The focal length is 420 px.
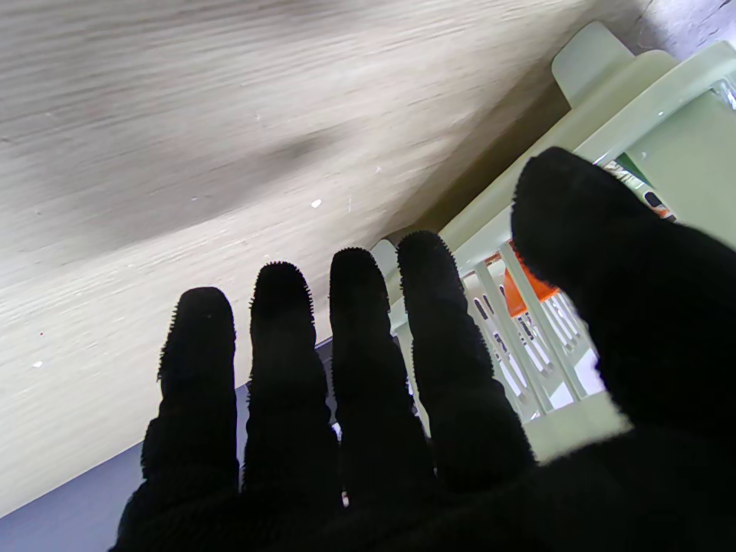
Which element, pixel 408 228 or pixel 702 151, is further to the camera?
pixel 408 228

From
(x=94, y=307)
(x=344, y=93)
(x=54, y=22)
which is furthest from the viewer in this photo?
(x=94, y=307)

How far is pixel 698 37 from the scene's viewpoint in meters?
0.328

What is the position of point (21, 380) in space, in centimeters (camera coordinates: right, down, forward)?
(-17.2, 5.2, 20.5)

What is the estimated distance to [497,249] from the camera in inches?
9.95

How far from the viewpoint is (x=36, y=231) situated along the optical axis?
0.423 feet

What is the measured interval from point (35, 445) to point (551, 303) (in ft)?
1.176

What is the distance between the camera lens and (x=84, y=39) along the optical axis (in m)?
0.090

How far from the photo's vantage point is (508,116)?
257 mm

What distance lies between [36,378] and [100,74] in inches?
7.22

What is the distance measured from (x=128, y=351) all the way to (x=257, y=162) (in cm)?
15.7

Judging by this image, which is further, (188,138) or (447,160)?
(447,160)

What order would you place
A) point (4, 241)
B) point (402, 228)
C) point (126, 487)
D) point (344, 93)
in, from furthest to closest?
point (126, 487)
point (402, 228)
point (344, 93)
point (4, 241)

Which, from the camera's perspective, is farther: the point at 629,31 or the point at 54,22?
the point at 629,31

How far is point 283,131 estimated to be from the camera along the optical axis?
15.3 centimetres

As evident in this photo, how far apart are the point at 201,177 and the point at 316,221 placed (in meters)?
0.091

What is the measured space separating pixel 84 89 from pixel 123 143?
0.021m

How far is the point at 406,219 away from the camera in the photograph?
0.318 metres

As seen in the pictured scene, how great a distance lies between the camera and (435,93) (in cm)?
18.9

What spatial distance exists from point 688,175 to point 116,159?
220mm

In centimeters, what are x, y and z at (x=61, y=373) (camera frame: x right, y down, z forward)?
(-16.5, 5.2, 22.3)

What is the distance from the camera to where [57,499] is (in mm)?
450

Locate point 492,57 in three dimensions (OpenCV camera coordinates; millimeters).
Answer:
(56, -99, 189)
